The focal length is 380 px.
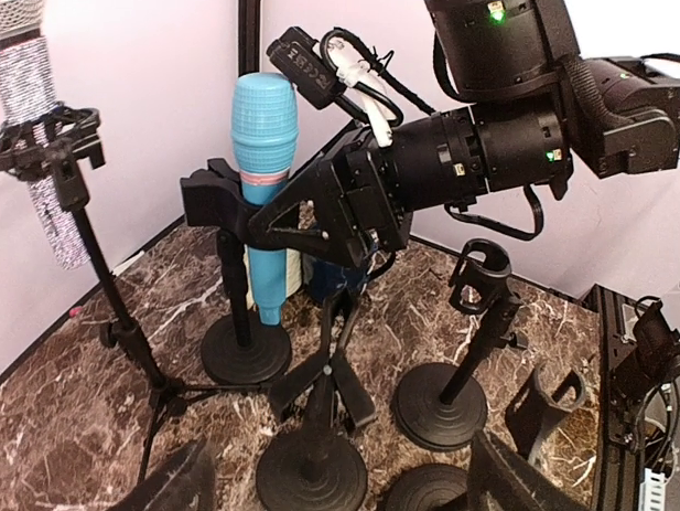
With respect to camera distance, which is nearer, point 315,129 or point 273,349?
point 273,349

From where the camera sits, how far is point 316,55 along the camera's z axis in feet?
0.648

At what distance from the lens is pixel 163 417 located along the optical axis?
13.27 inches

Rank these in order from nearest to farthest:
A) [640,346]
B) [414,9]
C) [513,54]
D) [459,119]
1. [513,54]
2. [459,119]
3. [640,346]
4. [414,9]

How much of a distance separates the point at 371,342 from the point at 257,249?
235 millimetres

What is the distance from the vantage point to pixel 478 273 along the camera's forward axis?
0.805ft

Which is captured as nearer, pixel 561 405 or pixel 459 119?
pixel 561 405

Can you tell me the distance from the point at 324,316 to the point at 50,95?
0.774 feet

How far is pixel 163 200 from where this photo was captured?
0.585 meters

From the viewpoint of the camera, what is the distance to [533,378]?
18.7 centimetres

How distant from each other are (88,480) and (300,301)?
34.8cm

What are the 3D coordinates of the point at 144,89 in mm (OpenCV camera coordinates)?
(-282, -240, 462)

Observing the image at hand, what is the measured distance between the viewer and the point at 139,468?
307mm

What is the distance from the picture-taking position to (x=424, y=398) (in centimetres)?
38.9

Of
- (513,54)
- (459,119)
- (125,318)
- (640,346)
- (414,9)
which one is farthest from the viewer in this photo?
(414,9)

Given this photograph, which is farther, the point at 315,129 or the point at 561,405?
the point at 315,129

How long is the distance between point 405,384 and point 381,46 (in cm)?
49.4

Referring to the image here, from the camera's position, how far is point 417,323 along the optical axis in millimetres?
493

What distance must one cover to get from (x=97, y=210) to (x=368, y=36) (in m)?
0.491

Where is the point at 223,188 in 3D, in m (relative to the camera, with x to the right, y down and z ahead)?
(-0.086, -0.050, 0.269)

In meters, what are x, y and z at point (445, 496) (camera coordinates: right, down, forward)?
(0.104, 0.232, 0.306)

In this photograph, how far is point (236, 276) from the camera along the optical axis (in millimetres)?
331

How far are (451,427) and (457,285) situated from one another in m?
0.191
